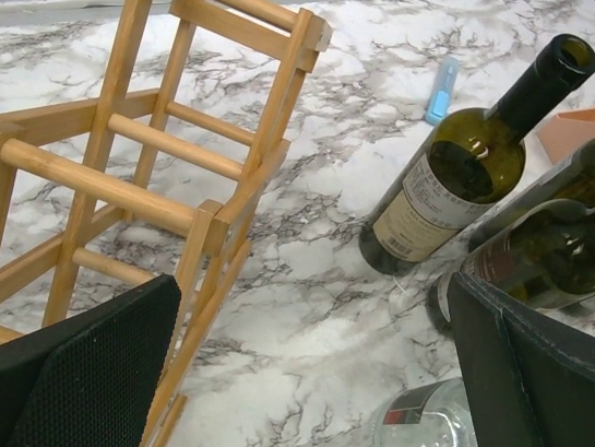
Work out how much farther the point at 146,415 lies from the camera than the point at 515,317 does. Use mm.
28 mm
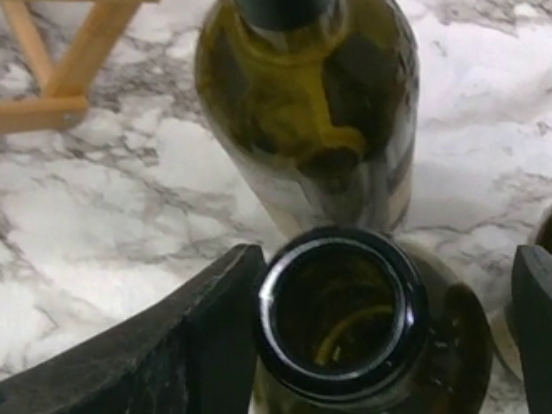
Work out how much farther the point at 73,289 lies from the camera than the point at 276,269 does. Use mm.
316 mm
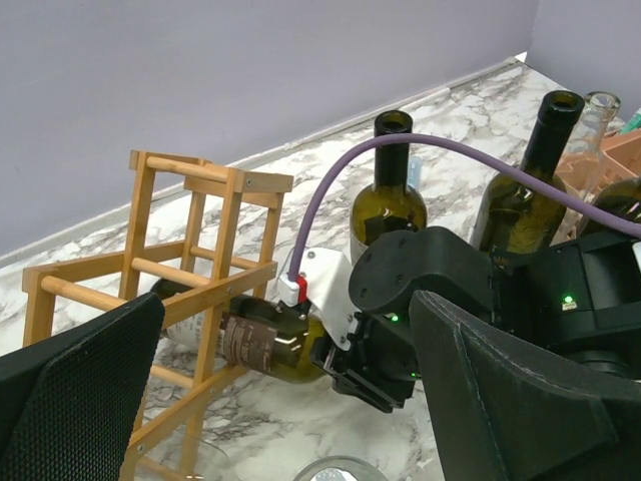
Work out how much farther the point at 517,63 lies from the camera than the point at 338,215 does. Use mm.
233 mm
